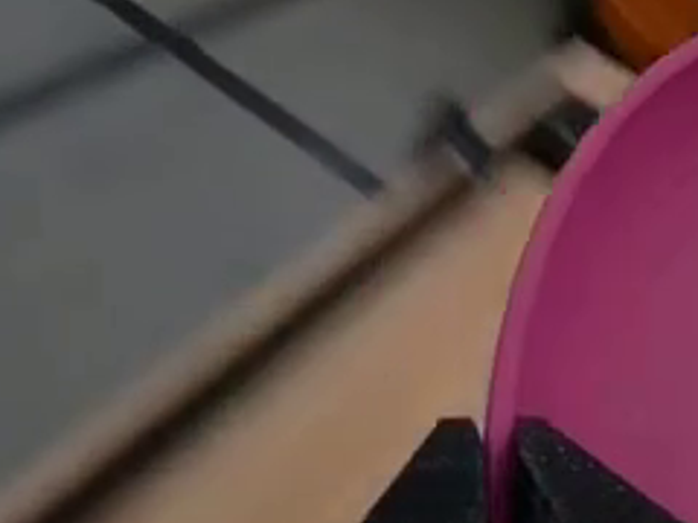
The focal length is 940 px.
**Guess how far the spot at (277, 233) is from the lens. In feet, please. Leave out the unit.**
6.0

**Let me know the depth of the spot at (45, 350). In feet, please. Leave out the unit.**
5.0

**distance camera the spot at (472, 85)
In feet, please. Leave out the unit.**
7.7

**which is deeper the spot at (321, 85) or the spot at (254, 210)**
spot at (321, 85)

